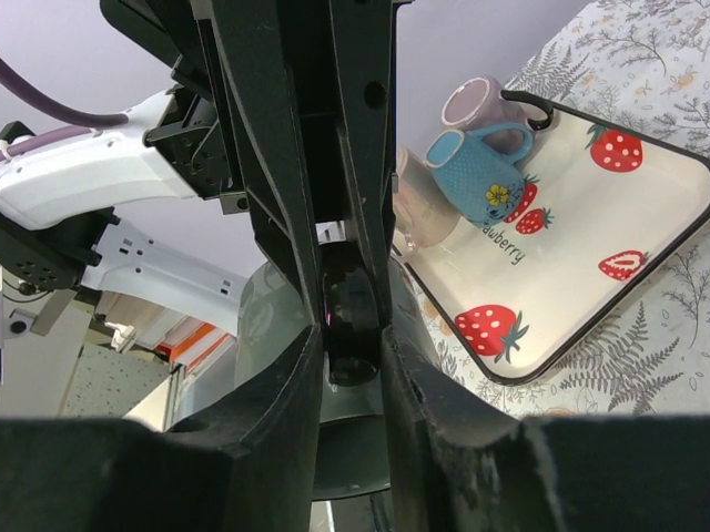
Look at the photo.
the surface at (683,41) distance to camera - 19.5 in
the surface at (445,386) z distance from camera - 3.6 in
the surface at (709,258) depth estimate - 14.9 in
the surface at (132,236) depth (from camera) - 18.4 in
